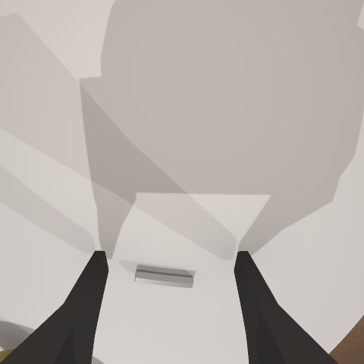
pixel 146,363 distance from lens - 19.2 cm.
pixel 40,185 camera depth - 10.6 cm.
range offset pixel 16,341 behind pixel 145,114 - 9.9 cm.
viewer distance to pixel 247,183 - 10.8 cm.
distance from pixel 145,114 to pixel 163,147 - 1.5 cm.
